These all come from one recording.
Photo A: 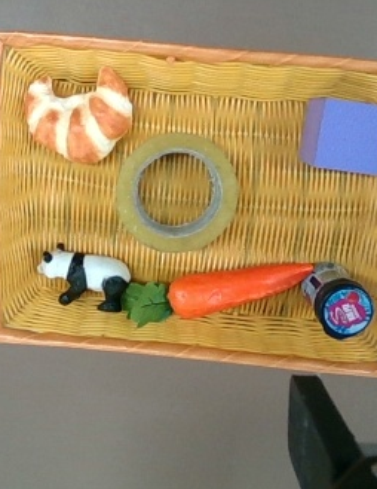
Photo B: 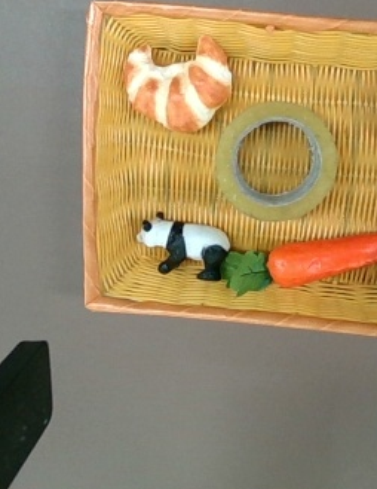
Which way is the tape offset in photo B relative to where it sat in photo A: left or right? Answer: right
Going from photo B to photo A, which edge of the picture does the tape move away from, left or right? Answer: right
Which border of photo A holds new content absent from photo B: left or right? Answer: right
